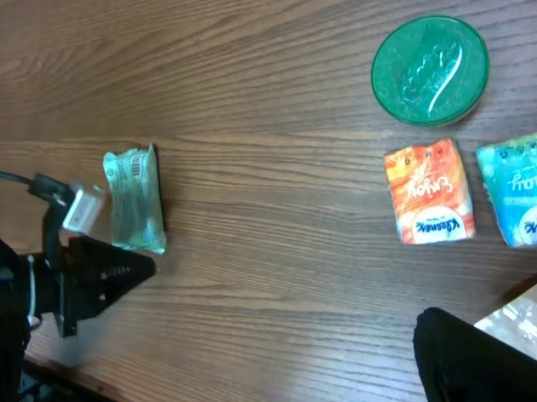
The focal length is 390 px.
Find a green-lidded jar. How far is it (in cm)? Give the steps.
Location: (432, 58)
Edges: (430, 16), (430, 125)
Size in pixels = 125 - 16 = 109 px
Real size ≈ 6.5 cm
Depth = focal length * real size / size in pixels = 390 * 6.5 / 109 = 23.3 cm
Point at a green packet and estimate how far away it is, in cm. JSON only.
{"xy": [130, 167], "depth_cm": 46.8}
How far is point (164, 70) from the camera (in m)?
0.447
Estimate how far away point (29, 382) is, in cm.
60.7
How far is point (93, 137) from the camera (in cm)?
51.8
